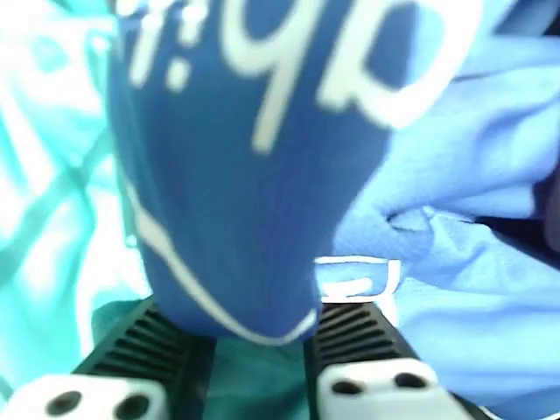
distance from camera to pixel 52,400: 7 centimeters
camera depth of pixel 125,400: 7 centimeters
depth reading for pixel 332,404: 7 centimeters
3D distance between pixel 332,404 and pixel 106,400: 4 centimeters
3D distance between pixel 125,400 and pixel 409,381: 5 centimeters
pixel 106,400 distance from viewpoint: 7 centimeters
